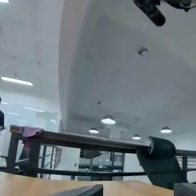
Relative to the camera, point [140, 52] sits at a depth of 223.9 cm.
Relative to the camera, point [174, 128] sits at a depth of 518.8 cm.
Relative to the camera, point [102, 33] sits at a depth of 263.3 cm.
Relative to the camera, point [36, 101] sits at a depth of 512.4 cm.
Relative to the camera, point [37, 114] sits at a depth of 480.6 cm.
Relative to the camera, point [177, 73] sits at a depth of 287.9 cm.
